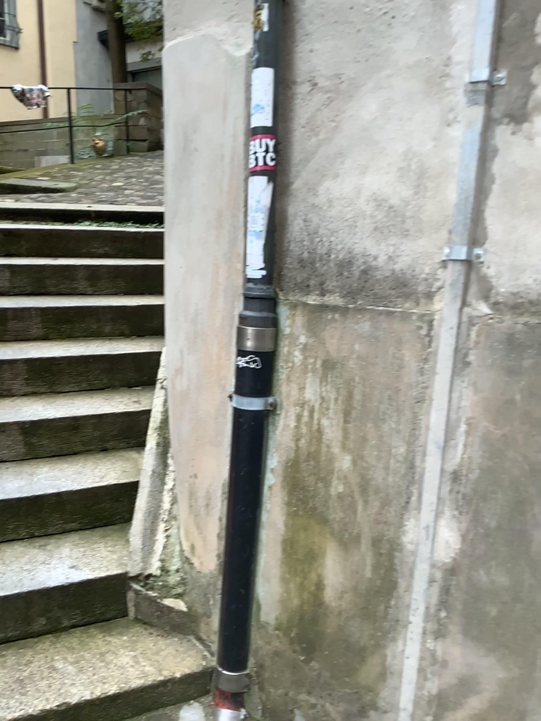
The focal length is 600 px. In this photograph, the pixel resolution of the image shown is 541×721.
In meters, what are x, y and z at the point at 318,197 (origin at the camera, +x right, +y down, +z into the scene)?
(0.14, -0.43, 1.65)

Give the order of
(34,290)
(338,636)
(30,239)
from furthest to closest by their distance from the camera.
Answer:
1. (30,239)
2. (34,290)
3. (338,636)

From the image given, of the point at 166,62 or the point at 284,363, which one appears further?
the point at 166,62

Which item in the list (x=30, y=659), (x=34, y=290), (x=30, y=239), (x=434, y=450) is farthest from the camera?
(x=30, y=239)

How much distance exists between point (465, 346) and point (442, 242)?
0.84 feet

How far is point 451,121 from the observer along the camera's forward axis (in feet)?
4.61

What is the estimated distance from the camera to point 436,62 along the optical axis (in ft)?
4.70

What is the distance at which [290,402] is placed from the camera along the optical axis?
5.55ft

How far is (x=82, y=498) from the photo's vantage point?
2.31 metres

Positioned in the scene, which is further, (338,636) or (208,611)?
(208,611)

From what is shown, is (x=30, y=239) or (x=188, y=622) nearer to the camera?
(x=188, y=622)

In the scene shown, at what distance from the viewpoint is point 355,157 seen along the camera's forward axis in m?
1.58

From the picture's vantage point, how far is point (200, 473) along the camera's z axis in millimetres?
1896

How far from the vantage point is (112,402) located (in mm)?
2664

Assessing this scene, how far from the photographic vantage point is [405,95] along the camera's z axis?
1.49 m

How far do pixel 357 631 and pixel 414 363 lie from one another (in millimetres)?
736

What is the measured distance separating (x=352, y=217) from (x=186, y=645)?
145cm

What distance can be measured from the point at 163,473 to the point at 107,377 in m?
0.78

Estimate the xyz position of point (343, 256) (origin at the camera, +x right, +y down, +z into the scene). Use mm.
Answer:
(199, -258, 1602)

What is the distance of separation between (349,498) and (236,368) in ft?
1.55

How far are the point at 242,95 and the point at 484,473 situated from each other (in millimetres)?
1169

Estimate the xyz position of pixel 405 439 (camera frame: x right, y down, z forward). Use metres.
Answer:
(0.34, 0.22, 1.49)

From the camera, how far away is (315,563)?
166cm
